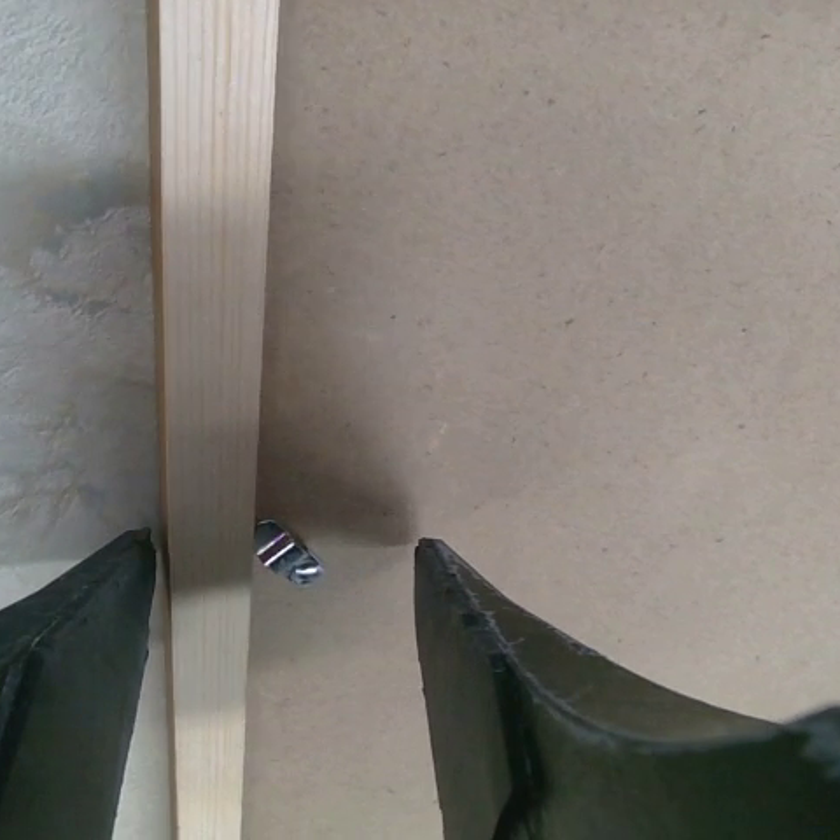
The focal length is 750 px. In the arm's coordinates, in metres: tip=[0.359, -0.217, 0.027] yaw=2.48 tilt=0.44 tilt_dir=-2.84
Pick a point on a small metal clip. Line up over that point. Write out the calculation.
Small metal clip: pixel (284, 555)
Spot straight below the gripper: (279, 537)
Error right in the picture ≈ 0.001 m
Error up in the picture ≈ -0.004 m
Picture right, in the arm's axes = (cos(yaw), sin(yaw)) = (cos(2.48), sin(2.48)) = (-0.789, 0.614)
Picture up, in the arm's axes = (-sin(yaw), cos(yaw)) = (-0.614, -0.789)
Move = error right · picture right + error up · picture up = 0.001 · (-0.789, 0.614) + (-0.004) · (-0.614, -0.789) = (0.002, 0.004) m
New position = tip + move = (0.359, -0.217) + (0.002, 0.004) = (0.361, -0.213) m
Distance to move = √(0.002² + 0.004²) = 0.004 m
Already lined up (within 0.02 m)? 0.004 < 0.02, so yes
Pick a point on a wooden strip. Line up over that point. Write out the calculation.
Wooden strip: pixel (212, 35)
Spot straight below the gripper: (279, 537)
Error right in the picture ≈ -0.010 m
Error up in the picture ≈ 0.090 m
Picture right, in the arm's axes = (cos(yaw), sin(yaw)) = (cos(2.48), sin(2.48)) = (-0.789, 0.614)
Picture up, in the arm's axes = (-sin(yaw), cos(yaw)) = (-0.614, -0.789)
Move = error right · picture right + error up · picture up = -0.010 · (-0.789, 0.614) + 0.090 · (-0.614, -0.789) = (-0.047, -0.077) m
New position = tip + move = (0.359, -0.217) + (-0.047, -0.077) = (0.312, -0.294) m
Distance to move = √((-0.047)² + (-0.077)²) = 0.090 m
Already lined up (within 0.02 m)? 0.090 ≥ 0.02, so no
